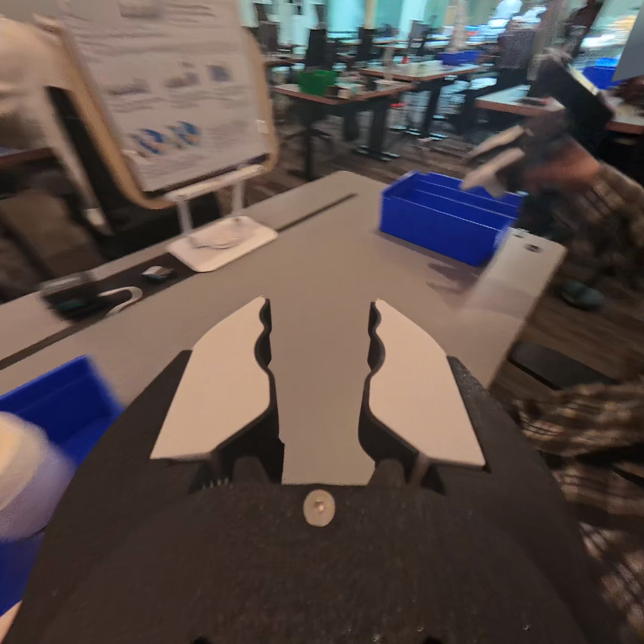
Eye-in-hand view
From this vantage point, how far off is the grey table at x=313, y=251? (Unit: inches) Approx. 26.1 inches.
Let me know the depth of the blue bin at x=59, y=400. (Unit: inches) Approx. 12.8 inches.
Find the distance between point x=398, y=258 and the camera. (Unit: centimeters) Approx. 64.7 centimeters.
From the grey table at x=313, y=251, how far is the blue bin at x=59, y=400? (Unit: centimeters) Approx. 52.3 centimeters.
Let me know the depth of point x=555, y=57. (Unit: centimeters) Approx. 33.1 centimeters.
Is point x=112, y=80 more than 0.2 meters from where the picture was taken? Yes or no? Yes.
